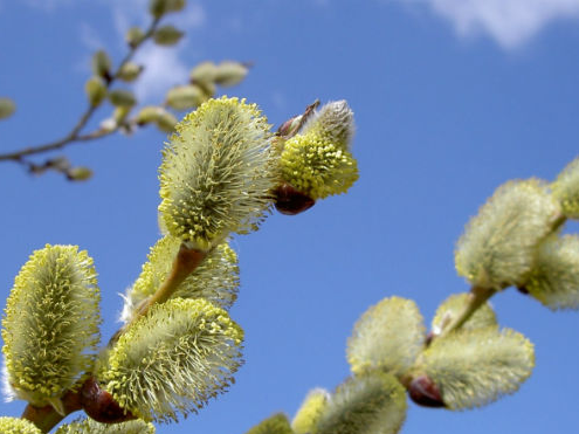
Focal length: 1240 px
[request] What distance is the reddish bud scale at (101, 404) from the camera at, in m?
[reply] 0.217 meters
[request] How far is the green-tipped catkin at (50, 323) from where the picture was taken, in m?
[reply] 0.217 meters
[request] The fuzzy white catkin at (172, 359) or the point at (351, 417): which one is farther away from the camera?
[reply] the point at (351, 417)
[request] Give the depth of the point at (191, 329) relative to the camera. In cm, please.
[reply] 21.6 centimeters
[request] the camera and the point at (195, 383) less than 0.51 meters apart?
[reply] yes
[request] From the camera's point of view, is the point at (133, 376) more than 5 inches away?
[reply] yes
